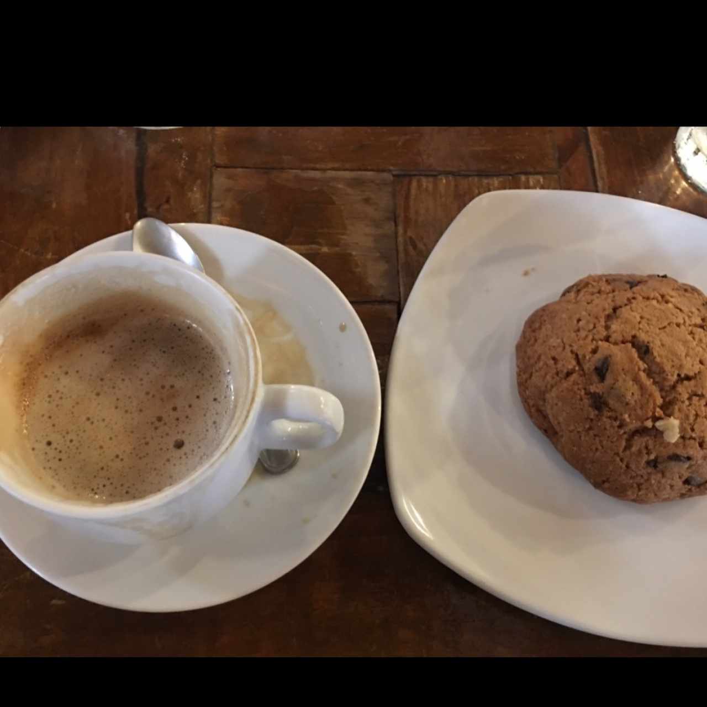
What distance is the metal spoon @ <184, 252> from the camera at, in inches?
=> Roughly 15.5 in.
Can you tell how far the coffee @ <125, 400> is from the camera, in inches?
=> Estimated at 14.5 in.
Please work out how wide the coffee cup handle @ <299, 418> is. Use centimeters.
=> I'd put it at 2.8 cm.
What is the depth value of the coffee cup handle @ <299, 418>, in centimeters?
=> Looks like 33.7 cm.
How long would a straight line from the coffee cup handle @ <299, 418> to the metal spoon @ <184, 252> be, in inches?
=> 3.8 in or so.
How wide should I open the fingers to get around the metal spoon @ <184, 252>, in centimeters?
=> Best guess: 2.7 cm.
